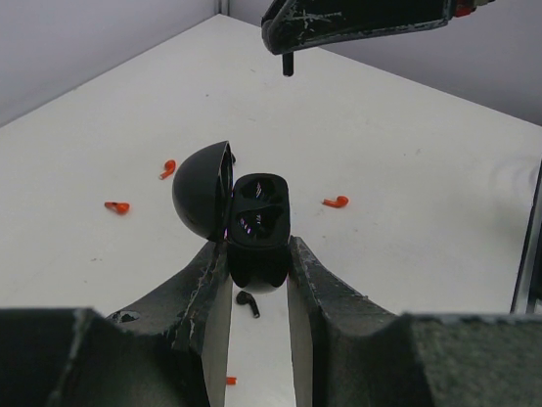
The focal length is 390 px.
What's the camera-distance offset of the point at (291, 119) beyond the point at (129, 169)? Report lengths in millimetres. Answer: Just about 103 millimetres.
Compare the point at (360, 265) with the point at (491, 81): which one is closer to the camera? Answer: The point at (360, 265) sits closer.
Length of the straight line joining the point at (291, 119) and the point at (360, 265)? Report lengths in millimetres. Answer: Best guess: 279 millimetres.
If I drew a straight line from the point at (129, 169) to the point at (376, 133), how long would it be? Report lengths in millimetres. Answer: Approximately 378 millimetres.
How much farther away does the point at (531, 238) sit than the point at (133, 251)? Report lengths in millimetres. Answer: The point at (531, 238) is farther by 65 millimetres.
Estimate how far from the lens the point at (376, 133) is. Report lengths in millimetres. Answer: Around 613 millimetres.
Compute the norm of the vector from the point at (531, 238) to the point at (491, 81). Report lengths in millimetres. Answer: 344 millimetres
